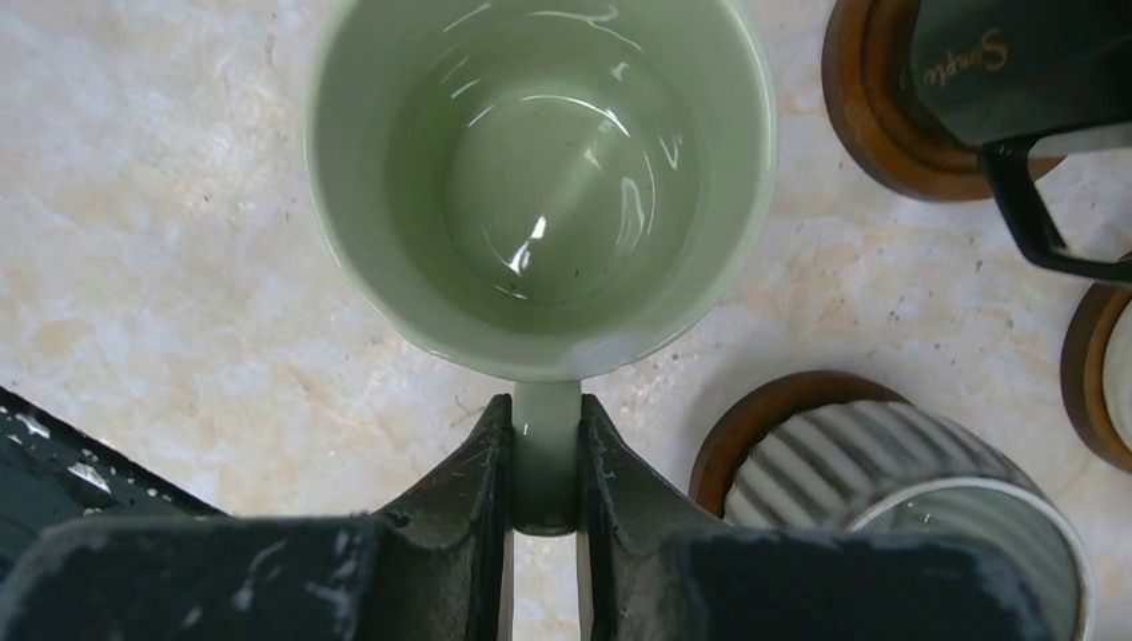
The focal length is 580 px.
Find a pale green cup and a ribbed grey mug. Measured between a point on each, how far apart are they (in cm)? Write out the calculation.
Pale green cup: at (539, 132), depth ≈ 14.9 cm
Ribbed grey mug: at (867, 466), depth ≈ 16.8 cm
Offset across the image ≈ 13.1 cm
Depth offset = 16.8 - 14.9 = 1.9 cm
Straight-line distance = √(offset across the image² + depth offset²) = √(13.1² + 1.9²) = 13.2 cm
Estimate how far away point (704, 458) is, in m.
0.235
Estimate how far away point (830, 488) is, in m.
0.169
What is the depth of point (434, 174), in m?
0.144
